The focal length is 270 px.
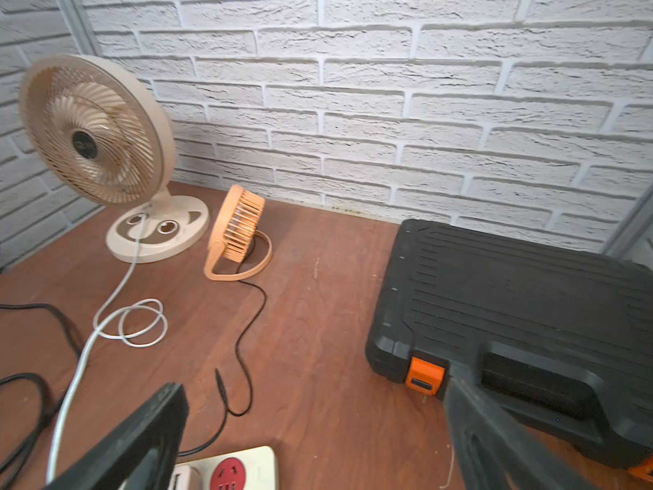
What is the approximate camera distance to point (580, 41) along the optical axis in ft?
1.343

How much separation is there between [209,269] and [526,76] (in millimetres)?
617

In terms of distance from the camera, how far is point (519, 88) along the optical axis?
46.4 centimetres

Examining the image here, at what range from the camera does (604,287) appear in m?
0.397

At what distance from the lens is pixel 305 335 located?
0.428 meters

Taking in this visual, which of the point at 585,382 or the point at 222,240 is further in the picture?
the point at 222,240

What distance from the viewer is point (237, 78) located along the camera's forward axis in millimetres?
598

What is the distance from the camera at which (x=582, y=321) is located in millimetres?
357

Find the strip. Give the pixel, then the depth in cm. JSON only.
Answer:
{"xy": [252, 455], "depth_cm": 29.8}

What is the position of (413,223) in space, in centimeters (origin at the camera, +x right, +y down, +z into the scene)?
(15.7, -3.6, 50.4)

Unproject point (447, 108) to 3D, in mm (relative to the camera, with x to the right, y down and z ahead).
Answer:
(223, -236, 512)

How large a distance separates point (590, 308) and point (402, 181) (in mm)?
372

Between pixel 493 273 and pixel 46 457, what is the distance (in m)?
0.622

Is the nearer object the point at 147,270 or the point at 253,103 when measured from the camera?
the point at 147,270

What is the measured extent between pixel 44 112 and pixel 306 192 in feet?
1.626

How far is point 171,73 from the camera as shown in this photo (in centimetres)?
64.0

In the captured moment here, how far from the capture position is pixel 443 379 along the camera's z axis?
0.335 meters

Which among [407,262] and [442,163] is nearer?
[407,262]
